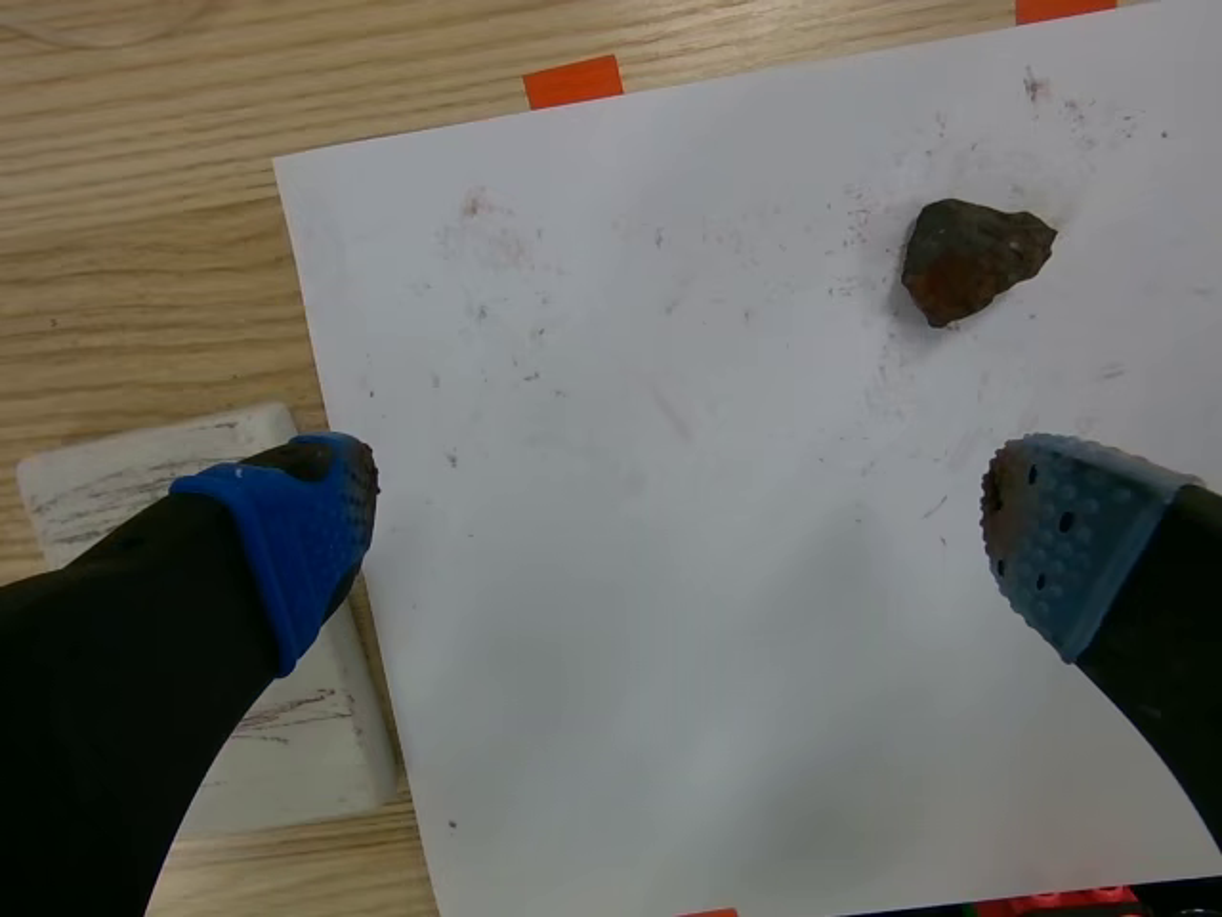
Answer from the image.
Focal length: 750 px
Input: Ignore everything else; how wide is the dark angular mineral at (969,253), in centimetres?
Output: 2.7 centimetres
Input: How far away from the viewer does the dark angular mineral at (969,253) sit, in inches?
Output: 5.8 inches
